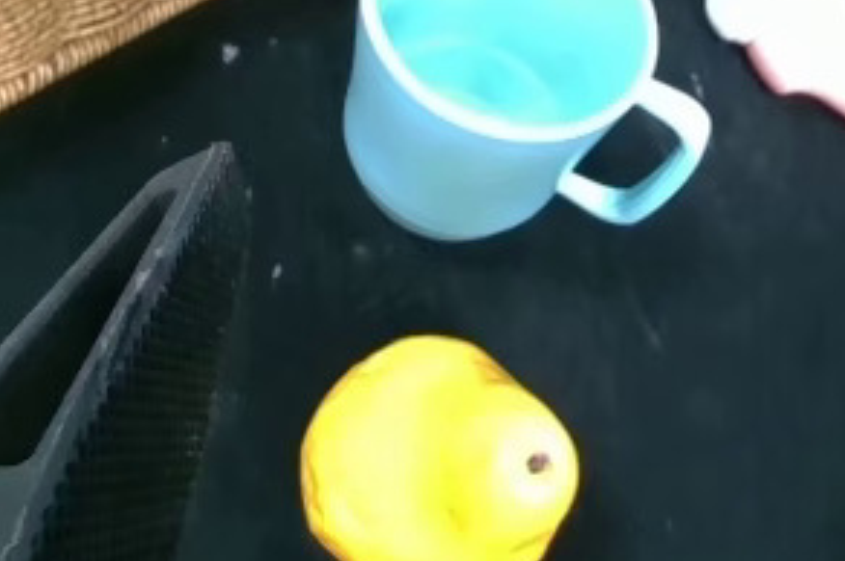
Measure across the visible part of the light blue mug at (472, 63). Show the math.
Actual span ≈ 7.9 cm
Edge pixels: (354, 63), (655, 63)
Span in the image = 655 − 354 = 301 px
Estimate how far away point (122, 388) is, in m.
0.081
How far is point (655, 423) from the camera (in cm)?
30.9
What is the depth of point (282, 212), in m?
0.304
